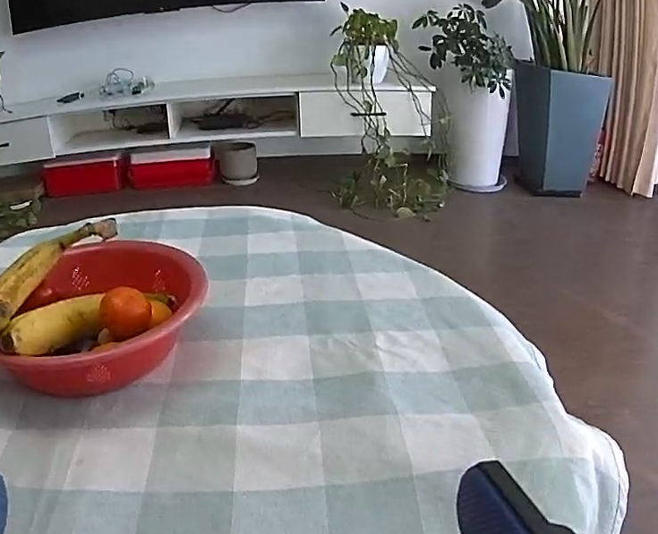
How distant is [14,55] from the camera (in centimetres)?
201.1

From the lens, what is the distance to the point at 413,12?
217.9 centimetres

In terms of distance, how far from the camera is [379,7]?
2.152 meters

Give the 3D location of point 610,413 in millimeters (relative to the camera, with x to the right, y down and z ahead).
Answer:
(651, 311, 1100)

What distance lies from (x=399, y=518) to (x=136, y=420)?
18.5cm

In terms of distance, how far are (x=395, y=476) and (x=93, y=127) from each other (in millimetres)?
2296

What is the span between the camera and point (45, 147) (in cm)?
194.7

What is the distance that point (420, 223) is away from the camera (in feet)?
6.382

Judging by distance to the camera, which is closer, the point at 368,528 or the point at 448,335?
the point at 368,528

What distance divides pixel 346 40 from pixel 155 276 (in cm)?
176.7

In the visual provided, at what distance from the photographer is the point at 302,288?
1.700 feet

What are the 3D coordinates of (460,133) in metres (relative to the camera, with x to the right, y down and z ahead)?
(0.541, -0.536, 2.135)

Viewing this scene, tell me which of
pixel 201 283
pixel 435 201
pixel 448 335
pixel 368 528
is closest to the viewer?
pixel 368 528

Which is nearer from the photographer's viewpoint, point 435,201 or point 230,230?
point 230,230

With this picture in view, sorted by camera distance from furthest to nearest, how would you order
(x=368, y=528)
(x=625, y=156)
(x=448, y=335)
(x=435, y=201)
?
(x=625, y=156), (x=435, y=201), (x=448, y=335), (x=368, y=528)

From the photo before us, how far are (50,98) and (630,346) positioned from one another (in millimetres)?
2375

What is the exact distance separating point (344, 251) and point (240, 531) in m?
0.366

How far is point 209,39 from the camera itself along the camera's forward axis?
2173 mm

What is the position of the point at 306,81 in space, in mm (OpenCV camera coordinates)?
(-70, -734, 2095)

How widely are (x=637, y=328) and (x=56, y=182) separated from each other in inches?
88.23

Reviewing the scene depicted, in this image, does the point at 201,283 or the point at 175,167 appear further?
the point at 175,167

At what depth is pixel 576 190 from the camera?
2254 mm

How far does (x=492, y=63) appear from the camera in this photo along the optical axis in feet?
6.506
